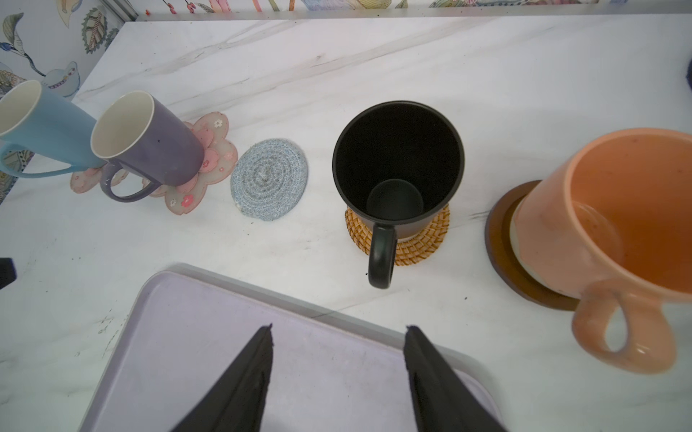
<question>If we keep only the pixel columns to the right of the grey mug @ (142, 138)'s center, is the black mug @ (397, 162)'s center kept?
A. yes
B. no</question>
<answer>A.</answer>
<question>Someone behind the camera has a finger on the peach-orange ceramic mug @ (602, 225). Should I tell them to slide it left or right to reach the black mug @ (397, 162)?
A. right
B. left</question>
<answer>B.</answer>
<question>If a banner gradually covered the image from the top down, which of the peach-orange ceramic mug @ (602, 225) or the grey mug @ (142, 138) would be hidden first?
A. the peach-orange ceramic mug
B. the grey mug</question>
<answer>B.</answer>
<question>Hand placement for shoving the peach-orange ceramic mug @ (602, 225) away from the gripper: left or right side of it, from the camera's view?
A. right
B. left</question>
<answer>B.</answer>
<question>Seen from the wrist camera, if the arm fetches the grey mug @ (142, 138) and brings it back to the gripper's starting point, is the trip back a move to the left?
A. no
B. yes</question>
<answer>A.</answer>
